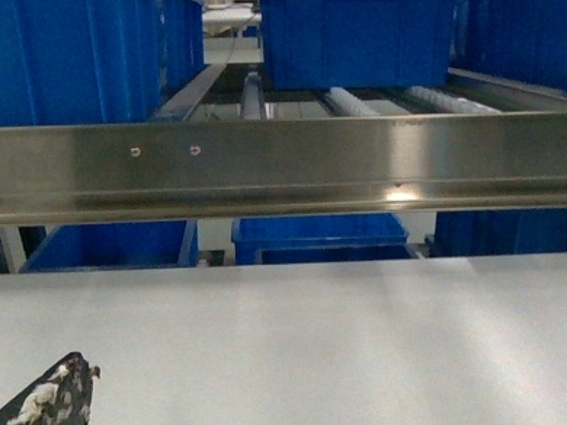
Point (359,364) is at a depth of 514 millimetres.
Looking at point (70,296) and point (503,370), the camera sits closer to point (503,370).
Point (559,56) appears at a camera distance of 840 millimetres.
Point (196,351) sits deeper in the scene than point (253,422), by 80 millimetres.
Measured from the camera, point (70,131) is 557 millimetres away.
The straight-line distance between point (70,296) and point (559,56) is 723 millimetres.
